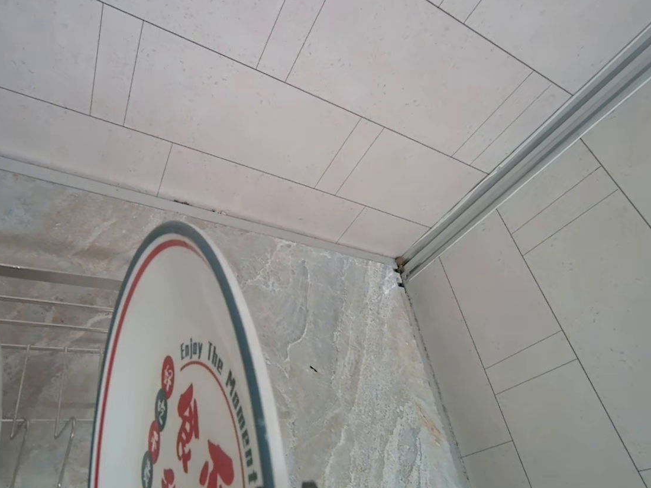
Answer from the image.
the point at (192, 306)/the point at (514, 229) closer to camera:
the point at (192, 306)
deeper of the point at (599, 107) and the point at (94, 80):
the point at (599, 107)
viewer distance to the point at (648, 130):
50.8 centimeters
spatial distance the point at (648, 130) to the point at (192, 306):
56.6 centimeters
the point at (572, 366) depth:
52.1 centimeters
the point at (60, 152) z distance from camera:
46.1 centimeters
